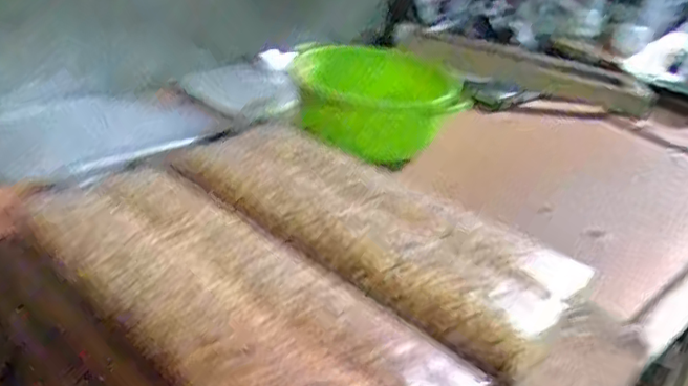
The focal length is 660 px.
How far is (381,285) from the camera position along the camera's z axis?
508 mm

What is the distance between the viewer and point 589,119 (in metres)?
1.023

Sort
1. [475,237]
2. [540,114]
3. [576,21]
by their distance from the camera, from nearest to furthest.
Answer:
1. [475,237]
2. [540,114]
3. [576,21]

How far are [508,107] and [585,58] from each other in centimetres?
21.6

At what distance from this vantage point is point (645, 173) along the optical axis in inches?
38.33

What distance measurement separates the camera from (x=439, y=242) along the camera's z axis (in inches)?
20.94

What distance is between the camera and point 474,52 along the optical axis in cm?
110.1

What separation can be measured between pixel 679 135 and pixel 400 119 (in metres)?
0.463

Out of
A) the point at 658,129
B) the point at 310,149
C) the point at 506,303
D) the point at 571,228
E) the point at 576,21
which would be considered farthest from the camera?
the point at 576,21

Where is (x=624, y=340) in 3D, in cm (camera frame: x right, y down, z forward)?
(22.2, 11.7, 52.0)

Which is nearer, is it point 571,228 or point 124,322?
point 124,322

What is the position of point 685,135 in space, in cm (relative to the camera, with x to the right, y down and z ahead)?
(49.4, -8.3, 95.0)

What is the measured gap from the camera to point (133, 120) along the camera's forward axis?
914 mm

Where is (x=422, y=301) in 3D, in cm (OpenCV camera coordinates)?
(5.8, 8.1, 48.9)

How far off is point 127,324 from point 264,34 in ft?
2.421

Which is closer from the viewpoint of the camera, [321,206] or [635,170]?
[321,206]

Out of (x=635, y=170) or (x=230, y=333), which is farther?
(x=635, y=170)

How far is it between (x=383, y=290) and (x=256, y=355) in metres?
0.131

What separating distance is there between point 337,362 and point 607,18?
1.055 meters

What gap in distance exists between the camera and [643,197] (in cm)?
102.5

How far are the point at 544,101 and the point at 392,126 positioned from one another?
15.53 inches

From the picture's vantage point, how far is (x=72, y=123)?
885 mm

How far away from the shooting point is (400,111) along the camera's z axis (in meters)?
0.753
